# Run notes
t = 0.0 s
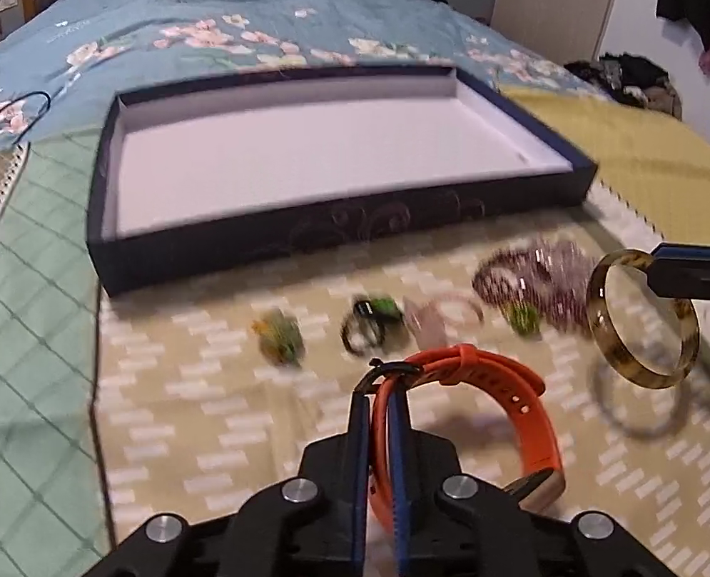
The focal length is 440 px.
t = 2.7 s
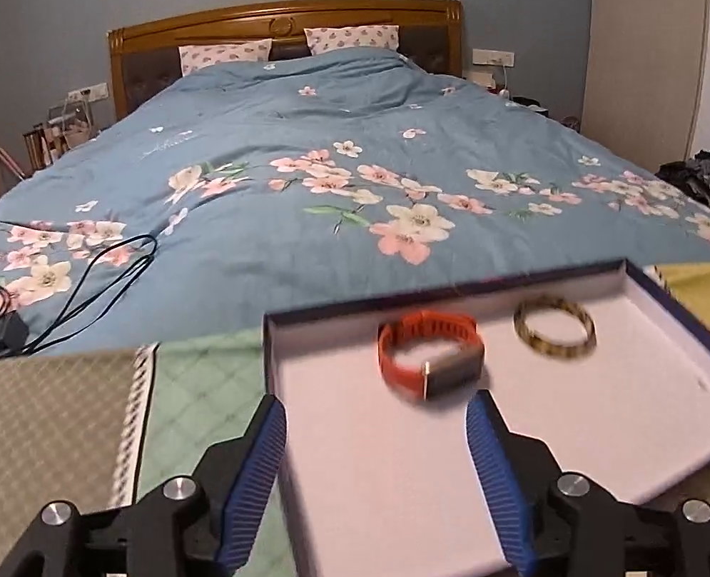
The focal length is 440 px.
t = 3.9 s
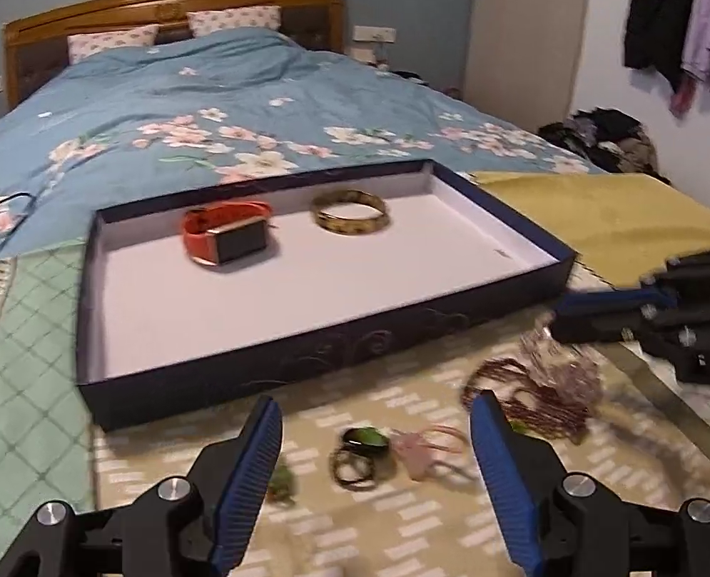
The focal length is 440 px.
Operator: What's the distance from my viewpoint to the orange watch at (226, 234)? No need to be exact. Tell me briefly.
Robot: Somewhere near 28 cm.
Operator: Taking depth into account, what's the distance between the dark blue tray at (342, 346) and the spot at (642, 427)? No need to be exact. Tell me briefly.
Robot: approx 17 cm
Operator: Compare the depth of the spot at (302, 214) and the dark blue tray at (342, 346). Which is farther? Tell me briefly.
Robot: The more distant is the spot at (302, 214).
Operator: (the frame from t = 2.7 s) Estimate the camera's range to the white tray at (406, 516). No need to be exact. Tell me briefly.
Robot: Somewhere near 19 cm.
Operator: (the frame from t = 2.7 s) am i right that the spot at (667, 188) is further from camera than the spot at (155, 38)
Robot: no
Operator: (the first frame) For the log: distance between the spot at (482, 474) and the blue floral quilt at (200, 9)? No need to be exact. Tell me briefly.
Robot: Close to 106 cm.
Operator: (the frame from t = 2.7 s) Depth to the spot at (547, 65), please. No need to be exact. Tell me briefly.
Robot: Approximately 218 cm.
